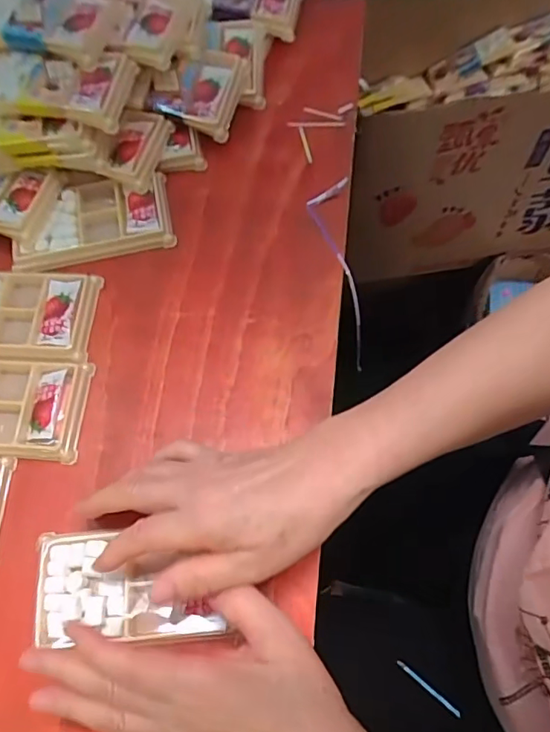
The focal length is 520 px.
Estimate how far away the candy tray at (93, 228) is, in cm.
44.1
